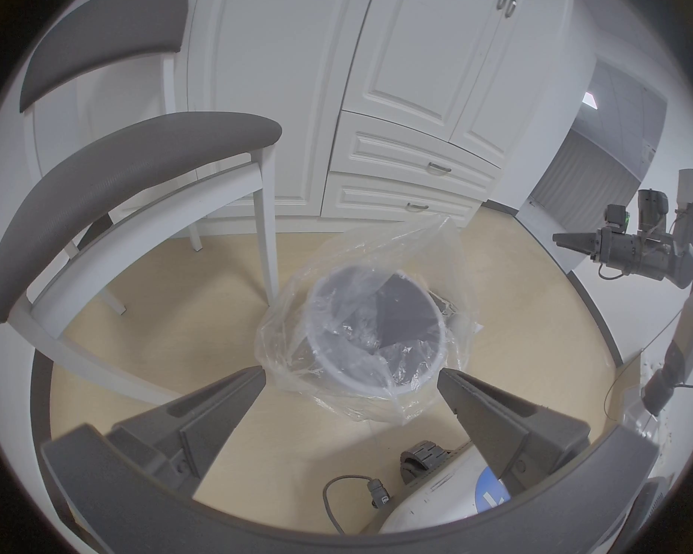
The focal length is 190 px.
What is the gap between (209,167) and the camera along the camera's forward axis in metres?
0.437

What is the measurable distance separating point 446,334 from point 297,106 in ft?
2.013

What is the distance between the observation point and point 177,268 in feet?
1.658

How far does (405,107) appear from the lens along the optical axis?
435 mm

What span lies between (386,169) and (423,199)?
0.788ft

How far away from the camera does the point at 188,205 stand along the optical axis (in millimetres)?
165

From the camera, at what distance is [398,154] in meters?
0.550

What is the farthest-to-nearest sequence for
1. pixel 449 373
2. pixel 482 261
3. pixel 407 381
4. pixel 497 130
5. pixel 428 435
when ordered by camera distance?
pixel 482 261 → pixel 497 130 → pixel 428 435 → pixel 407 381 → pixel 449 373

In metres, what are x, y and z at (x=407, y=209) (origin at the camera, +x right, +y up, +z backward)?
(0.254, 0.281, -0.760)

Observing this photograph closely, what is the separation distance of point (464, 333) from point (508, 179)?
6.761 ft

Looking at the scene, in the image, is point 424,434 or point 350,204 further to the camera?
point 350,204

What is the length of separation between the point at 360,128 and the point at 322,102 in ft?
0.419

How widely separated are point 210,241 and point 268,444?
0.650 m

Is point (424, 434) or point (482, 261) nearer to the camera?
point (424, 434)

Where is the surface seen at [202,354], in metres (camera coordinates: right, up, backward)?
(-0.349, -0.188, -0.385)

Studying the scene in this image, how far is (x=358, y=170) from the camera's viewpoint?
569 millimetres

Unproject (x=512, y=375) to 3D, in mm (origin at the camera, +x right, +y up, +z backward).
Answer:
(599, -359, -514)

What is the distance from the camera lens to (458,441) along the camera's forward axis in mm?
363

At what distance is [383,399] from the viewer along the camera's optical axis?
0.202 m

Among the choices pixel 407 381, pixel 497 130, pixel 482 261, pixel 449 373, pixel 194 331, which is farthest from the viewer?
pixel 482 261

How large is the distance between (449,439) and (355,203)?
0.793 m

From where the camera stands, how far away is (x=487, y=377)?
49.7 cm
